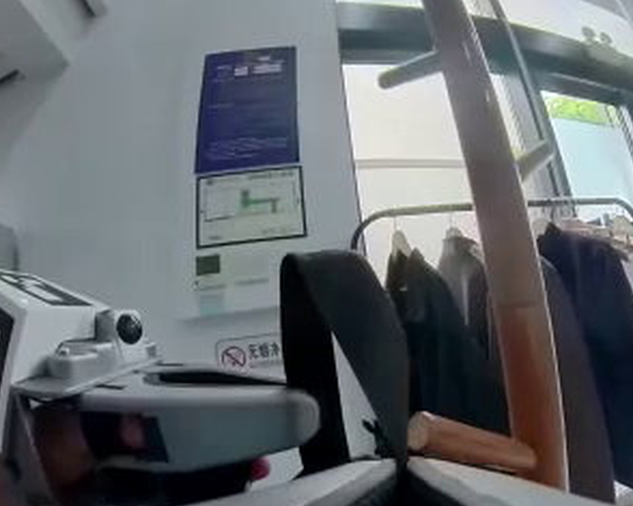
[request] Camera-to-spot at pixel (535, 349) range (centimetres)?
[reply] 14.2 cm
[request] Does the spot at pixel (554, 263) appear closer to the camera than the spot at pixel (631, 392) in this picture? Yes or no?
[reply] no
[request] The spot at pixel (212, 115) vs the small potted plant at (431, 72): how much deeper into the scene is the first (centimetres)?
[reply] not in frame
